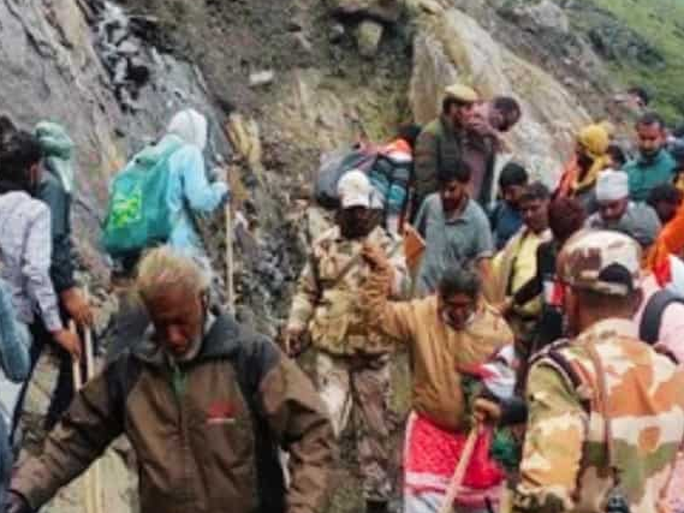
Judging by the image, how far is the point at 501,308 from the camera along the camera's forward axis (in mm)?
8050

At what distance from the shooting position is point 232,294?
1061 centimetres

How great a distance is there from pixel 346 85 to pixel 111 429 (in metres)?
11.3

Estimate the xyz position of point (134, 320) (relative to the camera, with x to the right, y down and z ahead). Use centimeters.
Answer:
(-94, 29, 555)

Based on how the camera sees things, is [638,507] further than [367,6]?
No

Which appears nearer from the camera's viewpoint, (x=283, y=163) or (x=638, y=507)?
(x=638, y=507)

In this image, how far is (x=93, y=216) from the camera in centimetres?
1028

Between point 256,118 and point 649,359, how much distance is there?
10.8m

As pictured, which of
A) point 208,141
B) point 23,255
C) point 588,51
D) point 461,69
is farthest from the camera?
point 588,51

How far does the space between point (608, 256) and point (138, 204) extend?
4277mm

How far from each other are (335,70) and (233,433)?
11638 mm

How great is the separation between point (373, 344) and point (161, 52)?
22.0 feet

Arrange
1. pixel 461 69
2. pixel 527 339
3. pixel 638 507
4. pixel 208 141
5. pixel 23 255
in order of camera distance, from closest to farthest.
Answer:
pixel 638 507
pixel 23 255
pixel 527 339
pixel 208 141
pixel 461 69

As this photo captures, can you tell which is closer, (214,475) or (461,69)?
(214,475)

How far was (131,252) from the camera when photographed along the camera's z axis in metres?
7.90

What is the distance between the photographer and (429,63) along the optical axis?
50.2ft

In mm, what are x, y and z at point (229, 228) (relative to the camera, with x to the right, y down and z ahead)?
(-982, -240, 10658)

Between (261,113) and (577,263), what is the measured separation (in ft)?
35.2

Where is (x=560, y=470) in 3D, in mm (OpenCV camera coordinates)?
(651, 640, 3754)

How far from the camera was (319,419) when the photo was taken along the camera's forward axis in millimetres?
4357

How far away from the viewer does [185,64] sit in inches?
543

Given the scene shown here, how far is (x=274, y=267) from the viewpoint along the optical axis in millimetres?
12384

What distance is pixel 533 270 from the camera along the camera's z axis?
26.3 feet
